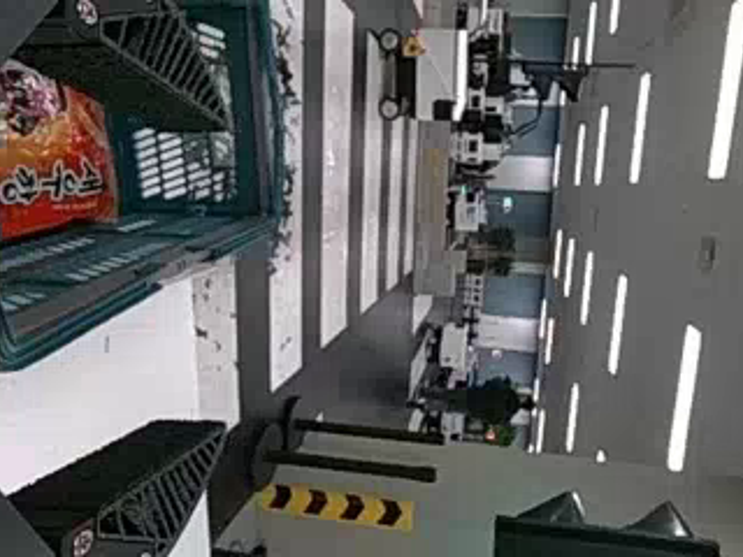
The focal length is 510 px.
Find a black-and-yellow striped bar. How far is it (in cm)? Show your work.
Pixel: (370, 511)
Edges: (258, 495), (412, 517)
Span in the image = √((412 - 258)² + (517 - 495)²) = 156 px
Real span ≈ 79.4 cm
Distance from the camera = focal length · real span / span in the image = 510 · 79.4 / 156 = 259.6 cm
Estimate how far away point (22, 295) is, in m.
0.271
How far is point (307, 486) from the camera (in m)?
2.577
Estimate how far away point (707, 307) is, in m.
3.744
